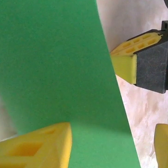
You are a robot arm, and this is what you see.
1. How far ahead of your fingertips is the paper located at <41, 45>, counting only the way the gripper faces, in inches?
0.5 inches
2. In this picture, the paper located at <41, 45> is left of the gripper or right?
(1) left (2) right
1
